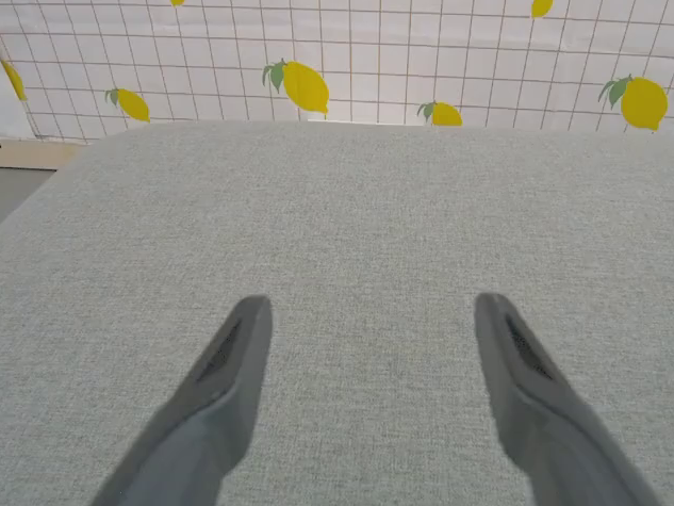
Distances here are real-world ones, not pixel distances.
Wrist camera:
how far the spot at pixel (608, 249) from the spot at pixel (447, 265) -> 0.092m.
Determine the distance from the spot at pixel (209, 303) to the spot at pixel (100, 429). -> 0.080m.
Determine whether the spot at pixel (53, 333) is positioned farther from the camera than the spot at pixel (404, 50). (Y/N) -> N.
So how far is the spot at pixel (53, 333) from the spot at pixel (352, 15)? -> 0.755m.
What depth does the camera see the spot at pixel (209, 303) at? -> 0.270m.
